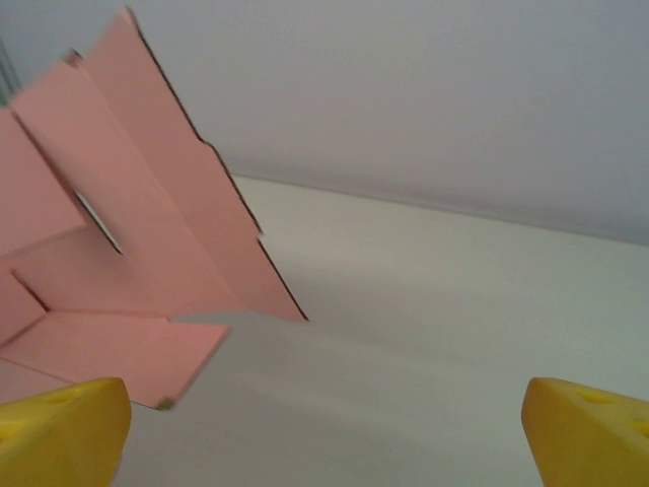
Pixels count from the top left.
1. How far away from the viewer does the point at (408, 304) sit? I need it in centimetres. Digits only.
40.9
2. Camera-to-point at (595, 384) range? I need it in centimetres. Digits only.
33.6
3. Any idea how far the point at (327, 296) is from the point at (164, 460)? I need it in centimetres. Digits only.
20.5
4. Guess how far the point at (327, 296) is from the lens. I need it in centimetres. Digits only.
41.7
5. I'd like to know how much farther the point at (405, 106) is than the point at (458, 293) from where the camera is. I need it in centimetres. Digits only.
11.2
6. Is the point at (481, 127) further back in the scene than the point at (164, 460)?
yes
